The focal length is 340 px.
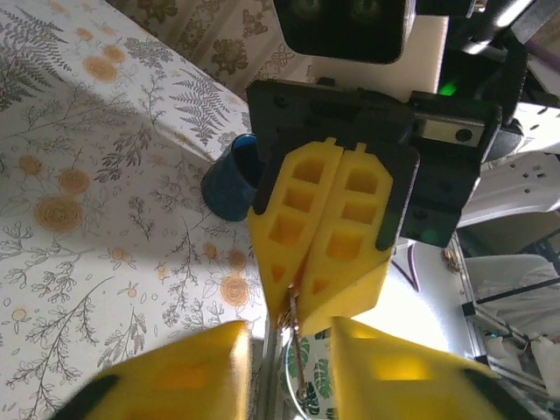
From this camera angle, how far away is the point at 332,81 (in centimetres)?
15.3

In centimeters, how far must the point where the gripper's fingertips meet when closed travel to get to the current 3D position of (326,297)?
1.7

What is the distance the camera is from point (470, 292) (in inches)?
32.66

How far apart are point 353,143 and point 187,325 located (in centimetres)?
30.1

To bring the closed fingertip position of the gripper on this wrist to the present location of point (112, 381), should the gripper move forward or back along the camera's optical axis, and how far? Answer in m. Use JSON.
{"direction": "back", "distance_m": 0.031}

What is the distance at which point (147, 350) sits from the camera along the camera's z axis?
32.0 centimetres

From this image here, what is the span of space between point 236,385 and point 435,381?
0.041 m

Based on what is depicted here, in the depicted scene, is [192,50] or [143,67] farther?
[192,50]

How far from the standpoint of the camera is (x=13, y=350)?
26.0 centimetres

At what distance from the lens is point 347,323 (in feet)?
0.279

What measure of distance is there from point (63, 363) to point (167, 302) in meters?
0.102

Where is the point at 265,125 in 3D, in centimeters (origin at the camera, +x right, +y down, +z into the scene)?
(-0.8, -3.8, 15.4)

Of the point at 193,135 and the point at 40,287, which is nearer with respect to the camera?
the point at 40,287

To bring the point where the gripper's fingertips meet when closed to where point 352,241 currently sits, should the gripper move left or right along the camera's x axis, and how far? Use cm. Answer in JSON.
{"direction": "right", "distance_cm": 2.1}

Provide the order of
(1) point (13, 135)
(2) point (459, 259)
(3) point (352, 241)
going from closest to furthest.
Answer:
(3) point (352, 241), (1) point (13, 135), (2) point (459, 259)

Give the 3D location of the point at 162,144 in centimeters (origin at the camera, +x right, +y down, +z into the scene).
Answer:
(-15.8, -8.6, 44.5)

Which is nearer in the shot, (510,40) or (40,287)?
(510,40)

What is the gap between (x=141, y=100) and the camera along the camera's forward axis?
1.498ft

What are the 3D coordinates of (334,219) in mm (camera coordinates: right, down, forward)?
(17, 3, 112)

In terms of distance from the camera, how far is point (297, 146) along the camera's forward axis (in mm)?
127

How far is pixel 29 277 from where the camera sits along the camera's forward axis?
287 mm

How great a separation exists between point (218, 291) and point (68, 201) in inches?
7.21

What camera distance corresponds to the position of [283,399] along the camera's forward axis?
0.373m

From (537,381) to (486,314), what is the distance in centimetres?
24.9

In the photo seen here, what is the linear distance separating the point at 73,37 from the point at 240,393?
51.2 centimetres

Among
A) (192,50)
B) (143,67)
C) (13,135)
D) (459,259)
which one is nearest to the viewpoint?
(13,135)

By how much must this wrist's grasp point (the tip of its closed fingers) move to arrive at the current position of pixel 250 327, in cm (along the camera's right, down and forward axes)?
(-4.0, 10.5, 31.0)
